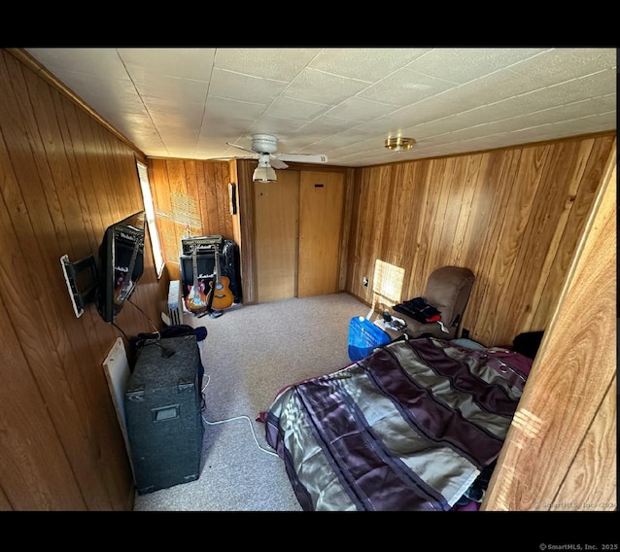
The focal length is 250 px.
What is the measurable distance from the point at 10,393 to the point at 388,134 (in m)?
2.22

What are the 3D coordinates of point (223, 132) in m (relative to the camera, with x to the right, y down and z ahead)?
(-0.65, -1.06, 1.84)

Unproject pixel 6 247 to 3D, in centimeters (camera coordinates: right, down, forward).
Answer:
(-90, -8, 74)

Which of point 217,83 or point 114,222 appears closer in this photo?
point 217,83

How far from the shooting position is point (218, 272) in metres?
3.72

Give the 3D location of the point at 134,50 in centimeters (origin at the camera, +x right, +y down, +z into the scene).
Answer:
(-52, -67, 74)

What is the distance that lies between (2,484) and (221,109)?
1.62 m

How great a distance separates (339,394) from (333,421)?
0.20 m

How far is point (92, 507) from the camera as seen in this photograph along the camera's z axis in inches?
40.9

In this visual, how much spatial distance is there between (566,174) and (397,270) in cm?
189

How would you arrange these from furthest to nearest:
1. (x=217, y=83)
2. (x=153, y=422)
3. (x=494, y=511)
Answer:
(x=153, y=422)
(x=217, y=83)
(x=494, y=511)

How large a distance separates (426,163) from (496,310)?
1.79 meters

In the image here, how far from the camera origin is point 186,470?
1.50 m

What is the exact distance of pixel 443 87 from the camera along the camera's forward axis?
3.32 feet

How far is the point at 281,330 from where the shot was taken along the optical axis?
3283mm

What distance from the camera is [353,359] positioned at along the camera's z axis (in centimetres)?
265

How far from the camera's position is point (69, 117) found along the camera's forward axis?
3.90ft

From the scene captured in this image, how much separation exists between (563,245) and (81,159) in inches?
126

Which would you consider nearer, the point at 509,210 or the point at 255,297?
the point at 509,210

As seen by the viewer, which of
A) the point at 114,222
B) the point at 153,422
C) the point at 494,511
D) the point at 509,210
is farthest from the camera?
the point at 509,210

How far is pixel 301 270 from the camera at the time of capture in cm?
423

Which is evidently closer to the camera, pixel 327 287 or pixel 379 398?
pixel 379 398

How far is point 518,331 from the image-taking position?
7.22 feet
